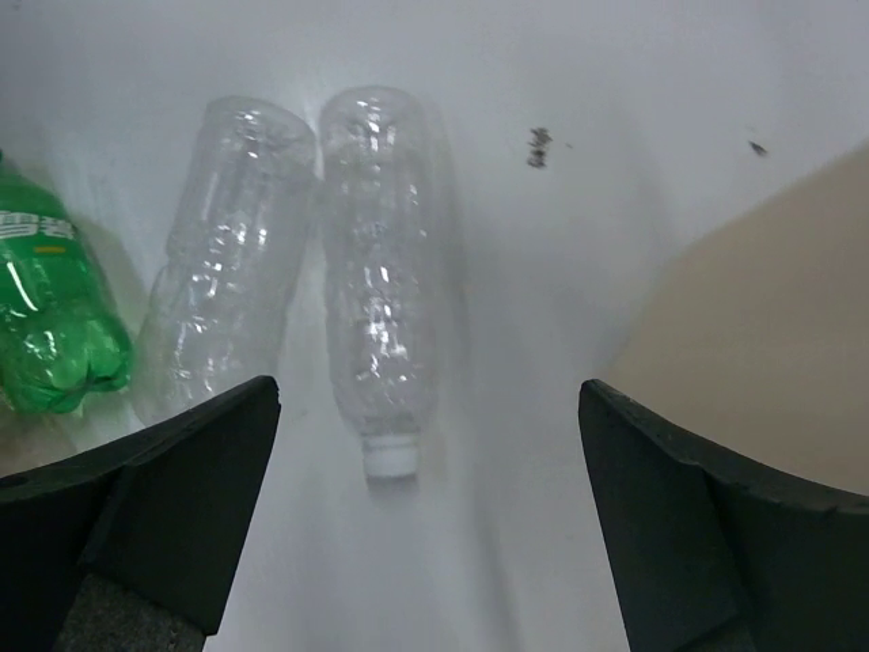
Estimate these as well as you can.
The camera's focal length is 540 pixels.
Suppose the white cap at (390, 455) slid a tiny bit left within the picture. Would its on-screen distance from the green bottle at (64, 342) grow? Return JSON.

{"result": "no"}

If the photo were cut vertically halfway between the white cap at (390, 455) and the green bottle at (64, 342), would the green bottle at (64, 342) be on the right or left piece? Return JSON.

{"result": "left"}

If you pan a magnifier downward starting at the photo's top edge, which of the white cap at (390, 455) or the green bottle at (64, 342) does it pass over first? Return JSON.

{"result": "the green bottle"}

